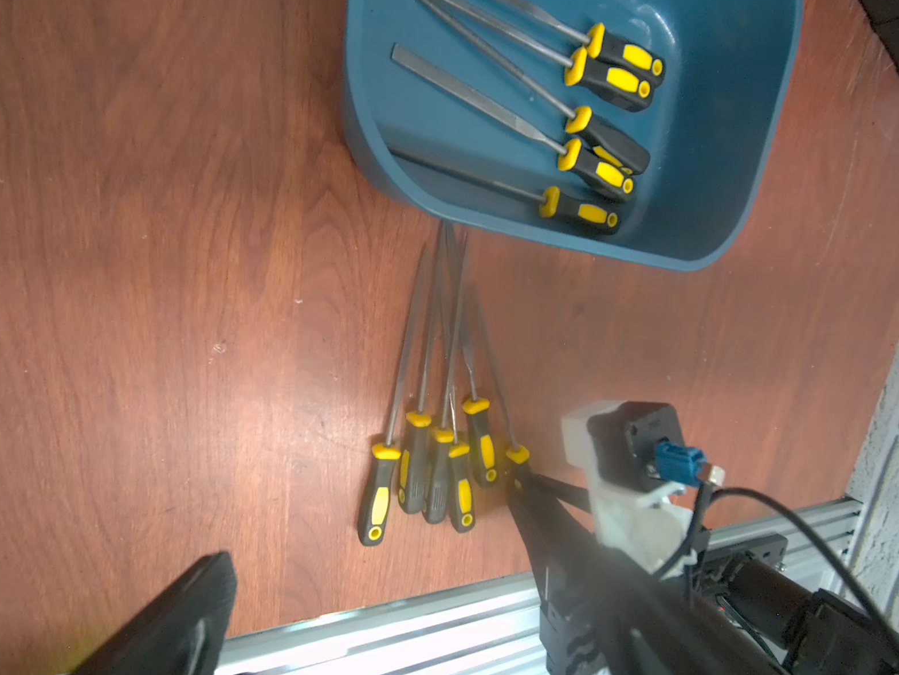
Input: Would the jaws have to travel up or down in the wrist-cam image to be aimed directly at the teal-blue storage box seen at column 736, row 140?
Output: up
Input: lateral offset of the teal-blue storage box seen at column 736, row 140 from the end effector's fingertips.
Output: right 197 mm
Input: what's the forward distance to the teal-blue storage box seen at column 736, row 140 from the fingertips along the gripper's axis
Output: 200 mm
